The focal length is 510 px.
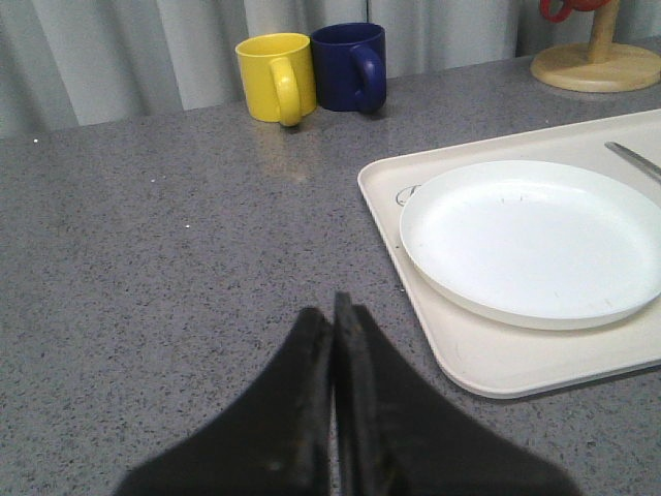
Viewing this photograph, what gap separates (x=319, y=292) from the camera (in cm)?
36.0

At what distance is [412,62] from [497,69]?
11.2 cm

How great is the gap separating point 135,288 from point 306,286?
0.130m

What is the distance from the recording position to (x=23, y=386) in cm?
31.8

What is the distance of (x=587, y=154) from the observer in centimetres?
47.3

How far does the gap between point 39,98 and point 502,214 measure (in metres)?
0.613

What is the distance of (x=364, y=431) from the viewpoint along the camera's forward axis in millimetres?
78

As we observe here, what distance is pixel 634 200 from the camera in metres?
0.385

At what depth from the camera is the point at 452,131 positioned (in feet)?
1.782

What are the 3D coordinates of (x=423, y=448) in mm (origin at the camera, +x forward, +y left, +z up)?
(64, -12, -28)

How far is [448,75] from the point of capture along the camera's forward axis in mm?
676

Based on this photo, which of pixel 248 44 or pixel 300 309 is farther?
pixel 248 44

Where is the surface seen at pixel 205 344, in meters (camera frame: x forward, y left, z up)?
(0.331, 0.082, -0.078)

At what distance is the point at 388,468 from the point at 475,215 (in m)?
0.365

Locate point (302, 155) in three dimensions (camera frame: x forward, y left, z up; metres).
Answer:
(0.534, 0.031, 0.073)

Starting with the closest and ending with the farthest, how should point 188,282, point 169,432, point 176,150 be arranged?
point 169,432
point 188,282
point 176,150

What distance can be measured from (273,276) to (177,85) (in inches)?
15.76

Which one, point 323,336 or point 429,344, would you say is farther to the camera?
point 429,344

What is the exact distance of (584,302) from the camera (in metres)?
0.323

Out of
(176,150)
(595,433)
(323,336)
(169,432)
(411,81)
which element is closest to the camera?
(323,336)

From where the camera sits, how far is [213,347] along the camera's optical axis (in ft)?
1.075

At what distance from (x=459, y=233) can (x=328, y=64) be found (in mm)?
290

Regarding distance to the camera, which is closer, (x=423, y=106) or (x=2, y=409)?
(x=2, y=409)
